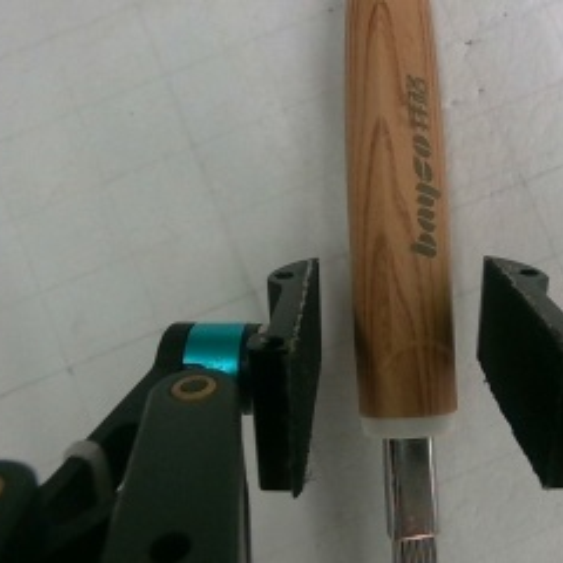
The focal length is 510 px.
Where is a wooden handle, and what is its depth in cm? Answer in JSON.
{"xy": [399, 226], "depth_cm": 8.5}
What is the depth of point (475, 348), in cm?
12.0
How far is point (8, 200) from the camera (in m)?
0.122
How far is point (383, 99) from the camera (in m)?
0.088
